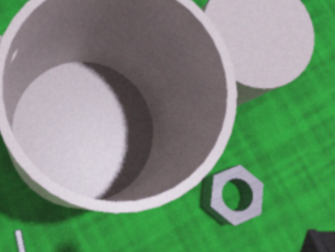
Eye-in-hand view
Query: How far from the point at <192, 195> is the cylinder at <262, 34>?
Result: Roughly 9.0 centimeters.
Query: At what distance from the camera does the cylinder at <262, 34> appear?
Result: Roughly 21.3 centimeters.
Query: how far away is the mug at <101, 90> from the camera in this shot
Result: Roughly 24.7 centimeters.
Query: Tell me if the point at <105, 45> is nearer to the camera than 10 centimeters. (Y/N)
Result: N.
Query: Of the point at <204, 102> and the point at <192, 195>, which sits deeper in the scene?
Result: The point at <192, 195>.
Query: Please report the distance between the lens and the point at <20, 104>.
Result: Roughly 23.4 centimeters.
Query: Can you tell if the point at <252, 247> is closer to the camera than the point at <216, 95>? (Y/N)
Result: N.
